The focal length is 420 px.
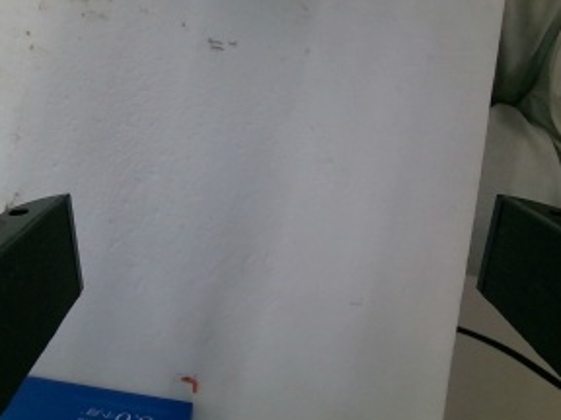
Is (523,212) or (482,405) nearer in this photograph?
(523,212)

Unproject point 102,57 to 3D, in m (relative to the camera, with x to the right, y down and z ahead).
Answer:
(-0.098, -0.084, 0.221)

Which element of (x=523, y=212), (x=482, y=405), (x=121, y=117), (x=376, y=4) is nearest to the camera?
(x=523, y=212)

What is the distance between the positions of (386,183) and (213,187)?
97 millimetres

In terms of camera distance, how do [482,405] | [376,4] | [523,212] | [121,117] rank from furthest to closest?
[482,405] → [376,4] → [121,117] → [523,212]

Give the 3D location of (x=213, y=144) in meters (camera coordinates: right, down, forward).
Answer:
(-0.037, -0.036, 0.230)

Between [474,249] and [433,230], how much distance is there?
16.3cm

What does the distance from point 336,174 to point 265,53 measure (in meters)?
0.078

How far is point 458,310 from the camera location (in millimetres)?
252

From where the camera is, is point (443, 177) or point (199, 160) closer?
point (199, 160)

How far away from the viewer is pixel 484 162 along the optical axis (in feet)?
1.262

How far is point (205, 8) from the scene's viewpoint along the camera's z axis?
9.03 inches

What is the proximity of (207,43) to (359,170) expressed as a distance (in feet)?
0.362

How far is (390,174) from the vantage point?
0.245 meters

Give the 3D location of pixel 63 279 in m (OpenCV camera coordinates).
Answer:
(-0.046, 0.015, 0.087)

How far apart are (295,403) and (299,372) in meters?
0.017

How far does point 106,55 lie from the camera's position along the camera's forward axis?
0.221 meters

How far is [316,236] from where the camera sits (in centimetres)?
23.9

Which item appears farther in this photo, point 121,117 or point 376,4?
point 376,4

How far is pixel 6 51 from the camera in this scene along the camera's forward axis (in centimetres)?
21.4

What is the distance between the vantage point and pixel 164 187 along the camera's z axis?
8.91 inches

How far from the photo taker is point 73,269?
0.091m

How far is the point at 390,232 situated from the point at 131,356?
0.520ft
